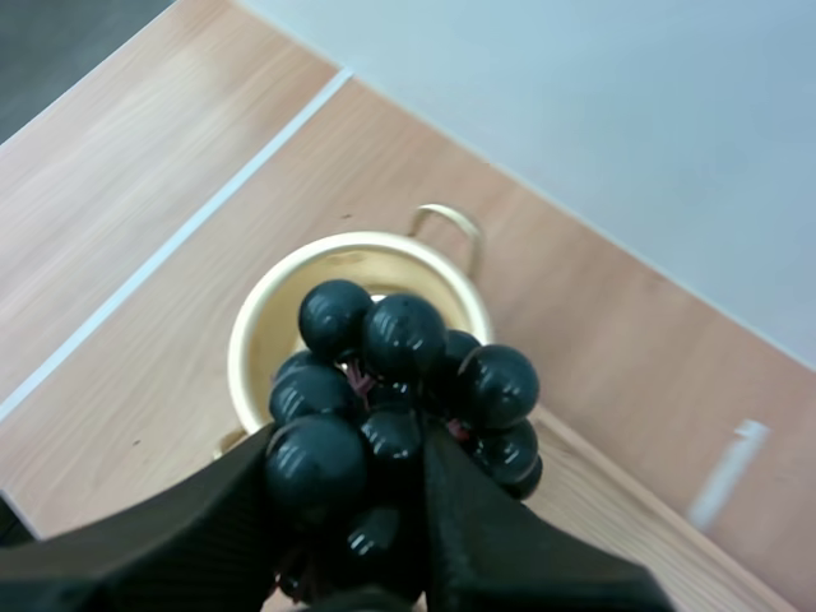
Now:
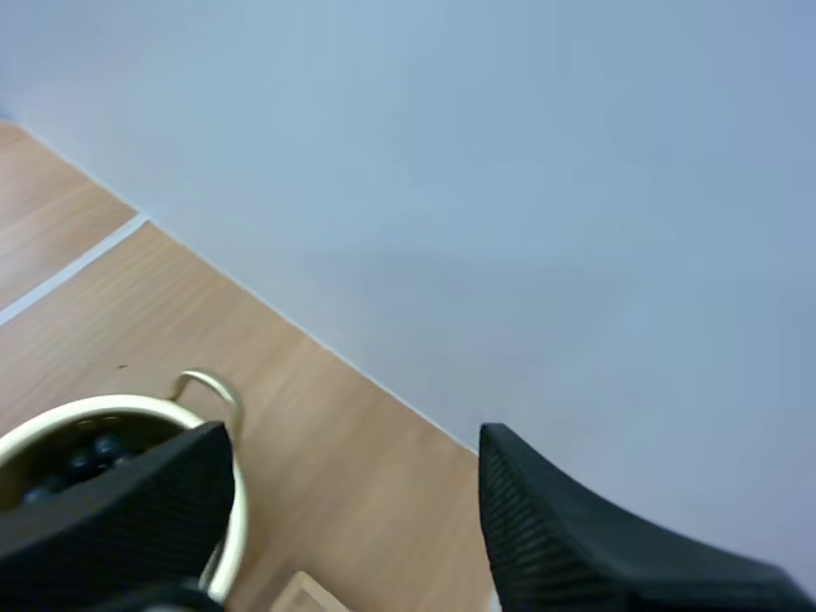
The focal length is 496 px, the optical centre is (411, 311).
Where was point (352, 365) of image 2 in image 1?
[570, 212]
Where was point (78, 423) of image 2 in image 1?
[330, 259]
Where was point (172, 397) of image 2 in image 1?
[410, 233]
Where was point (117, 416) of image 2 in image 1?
[362, 252]
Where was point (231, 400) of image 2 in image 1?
[472, 231]
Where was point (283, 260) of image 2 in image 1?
[508, 91]
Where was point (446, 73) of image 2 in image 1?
out of view
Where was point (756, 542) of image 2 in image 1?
out of view
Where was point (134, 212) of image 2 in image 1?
[337, 68]
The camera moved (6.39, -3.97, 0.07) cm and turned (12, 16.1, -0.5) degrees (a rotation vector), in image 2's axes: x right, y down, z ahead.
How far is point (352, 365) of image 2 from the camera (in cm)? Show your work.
Match in image 1: (570, 212)
Lens distortion: small
With the camera's turn undone = (570, 212) rotated by (-12, -16.1, 0.5) degrees = (424, 321)
Disparity in x = 424 - 352 = 72 px
Pixels from centre = 424 - 411 = 13 px
Depth = (focal length * move right - pixels from centre * move ahead) / disparity = (496 * 6.39 - 13 * 0.07) / 72 = (3169.44 - 0.91) / 72 = 3168.53 / 72 = 44.0 cm
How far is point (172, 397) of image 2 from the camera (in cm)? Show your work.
Match in image 1: (410, 233)
Lens distortion: small
With the camera's turn undone = (410, 233) rotated by (-12, -16.1, 0.5) degrees = (267, 337)
Disparity in x = 267 - 172 = 95 px
Pixels from centre = 267 - 411 = -144 px
Depth = (focal length * move right - pixels from centre * move ahead) / disparity = (496 * 6.39 - (-144) * 0.07) / 95 = (3169.44 - (-10.08)) / 95 = 3179.52 / 95 = 33.5 cm
